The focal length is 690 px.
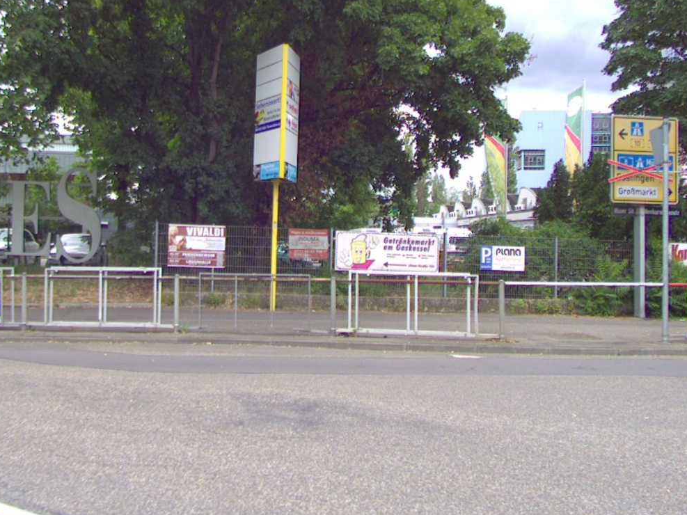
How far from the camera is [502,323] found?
43.6ft

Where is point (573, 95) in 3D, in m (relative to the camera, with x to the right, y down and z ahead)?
(9.09, -6.29, 29.50)

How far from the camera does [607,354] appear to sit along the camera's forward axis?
1048cm

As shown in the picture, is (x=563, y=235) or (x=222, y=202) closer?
(x=222, y=202)

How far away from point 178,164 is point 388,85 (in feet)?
16.9

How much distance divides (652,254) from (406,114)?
7374 millimetres

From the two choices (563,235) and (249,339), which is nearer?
(249,339)

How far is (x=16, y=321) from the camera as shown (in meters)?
11.5

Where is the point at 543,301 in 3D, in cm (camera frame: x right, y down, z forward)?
(412, 87, 1553)

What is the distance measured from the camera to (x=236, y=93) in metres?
14.9

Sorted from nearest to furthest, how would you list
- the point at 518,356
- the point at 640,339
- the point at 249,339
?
the point at 518,356 < the point at 249,339 < the point at 640,339

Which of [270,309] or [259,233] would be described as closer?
[270,309]

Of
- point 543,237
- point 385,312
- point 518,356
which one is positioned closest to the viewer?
point 518,356

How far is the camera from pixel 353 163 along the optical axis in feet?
52.7

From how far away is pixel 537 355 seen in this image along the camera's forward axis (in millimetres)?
10080

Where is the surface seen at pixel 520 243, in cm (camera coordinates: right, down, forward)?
(386, -32, 1638)

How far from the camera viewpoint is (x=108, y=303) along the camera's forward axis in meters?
13.4

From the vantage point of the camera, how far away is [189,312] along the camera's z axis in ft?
42.6

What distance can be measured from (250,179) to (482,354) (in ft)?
24.4

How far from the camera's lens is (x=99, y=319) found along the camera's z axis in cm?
1104

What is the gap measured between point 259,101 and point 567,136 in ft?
61.5

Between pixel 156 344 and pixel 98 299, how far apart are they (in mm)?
4036

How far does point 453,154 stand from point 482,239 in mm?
2372
